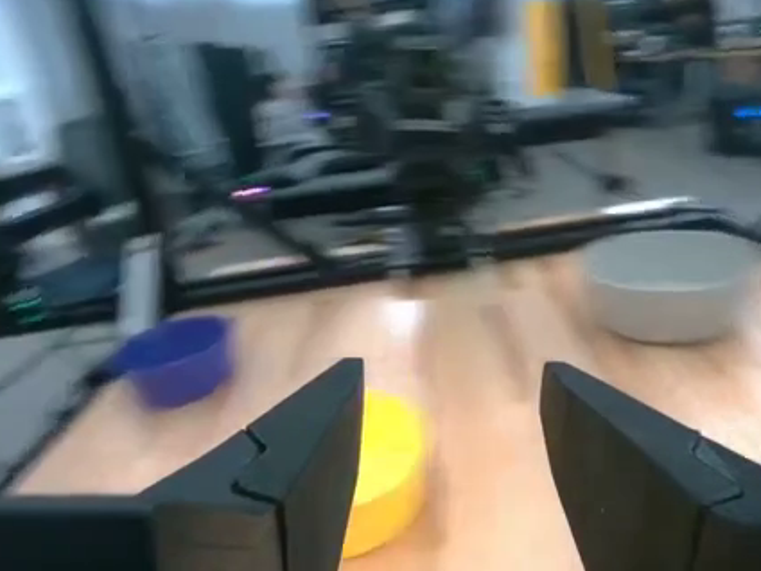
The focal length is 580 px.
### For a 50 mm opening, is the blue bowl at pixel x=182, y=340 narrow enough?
No

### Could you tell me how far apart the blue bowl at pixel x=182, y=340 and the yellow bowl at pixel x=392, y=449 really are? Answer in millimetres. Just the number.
307

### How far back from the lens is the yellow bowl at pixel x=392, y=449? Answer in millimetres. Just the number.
387

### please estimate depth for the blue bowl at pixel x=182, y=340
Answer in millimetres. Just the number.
594

